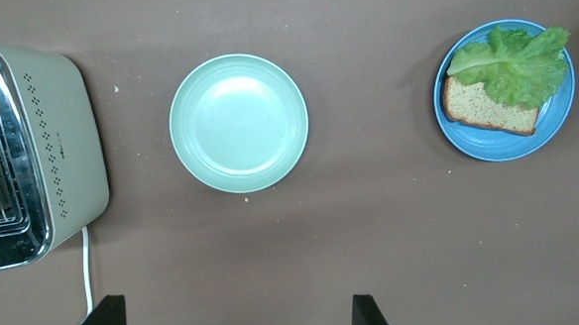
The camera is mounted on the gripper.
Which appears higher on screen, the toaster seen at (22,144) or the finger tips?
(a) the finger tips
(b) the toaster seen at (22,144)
b
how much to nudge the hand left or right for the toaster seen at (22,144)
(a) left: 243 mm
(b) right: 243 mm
a
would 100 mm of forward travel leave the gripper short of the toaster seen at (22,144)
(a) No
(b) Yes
b
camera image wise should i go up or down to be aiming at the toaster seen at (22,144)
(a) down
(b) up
b
